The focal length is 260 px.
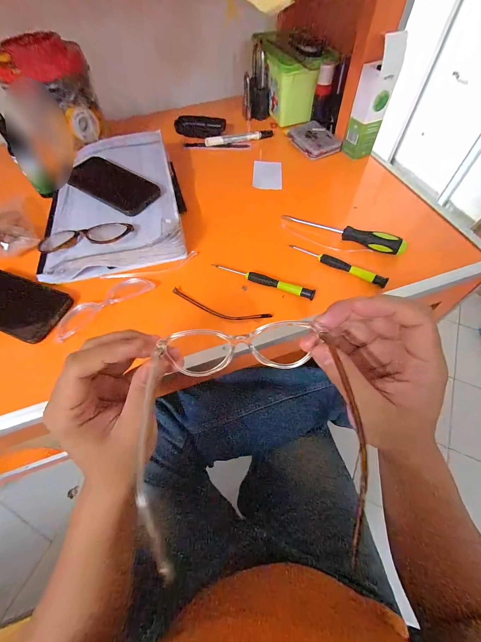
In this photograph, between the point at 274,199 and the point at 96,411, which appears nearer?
the point at 96,411

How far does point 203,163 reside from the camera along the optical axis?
51.2 centimetres

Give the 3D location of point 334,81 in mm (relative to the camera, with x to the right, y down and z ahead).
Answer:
(178, -451, 491)

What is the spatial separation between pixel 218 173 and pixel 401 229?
466 mm

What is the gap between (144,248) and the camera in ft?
1.208

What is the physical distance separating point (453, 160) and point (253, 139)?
141.8 cm

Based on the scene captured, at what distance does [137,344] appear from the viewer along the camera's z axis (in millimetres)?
196

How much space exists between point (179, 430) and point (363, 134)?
24.05 inches

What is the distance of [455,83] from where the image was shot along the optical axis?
4.092ft

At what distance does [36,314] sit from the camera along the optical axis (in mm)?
428

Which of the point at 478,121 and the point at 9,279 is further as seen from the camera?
the point at 478,121

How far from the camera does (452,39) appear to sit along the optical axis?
1183 mm

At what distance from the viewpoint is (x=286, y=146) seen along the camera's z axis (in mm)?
522

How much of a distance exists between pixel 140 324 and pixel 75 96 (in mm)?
437

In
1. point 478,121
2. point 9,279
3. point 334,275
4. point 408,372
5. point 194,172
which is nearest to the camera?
point 408,372

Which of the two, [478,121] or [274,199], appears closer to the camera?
[274,199]

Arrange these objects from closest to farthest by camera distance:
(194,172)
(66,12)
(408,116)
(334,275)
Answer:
(334,275)
(194,172)
(66,12)
(408,116)

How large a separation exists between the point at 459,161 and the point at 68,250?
1.806 meters

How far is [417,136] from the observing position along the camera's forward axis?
4.943 ft

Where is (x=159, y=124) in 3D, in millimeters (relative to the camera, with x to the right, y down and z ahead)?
(-184, -446, 592)

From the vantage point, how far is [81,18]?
618mm

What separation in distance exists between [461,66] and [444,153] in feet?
1.140

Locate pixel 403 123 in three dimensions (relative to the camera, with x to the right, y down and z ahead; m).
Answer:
(0.963, -1.168, 1.543)
